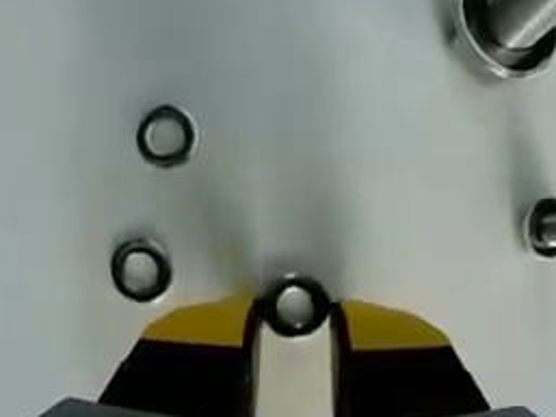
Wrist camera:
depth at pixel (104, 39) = 0.140 m
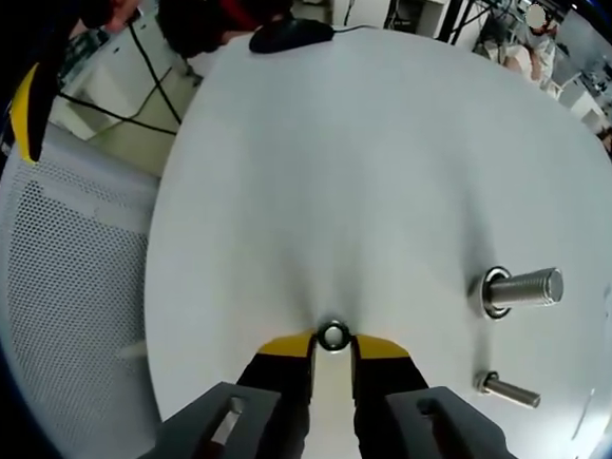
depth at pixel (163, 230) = 0.154 m
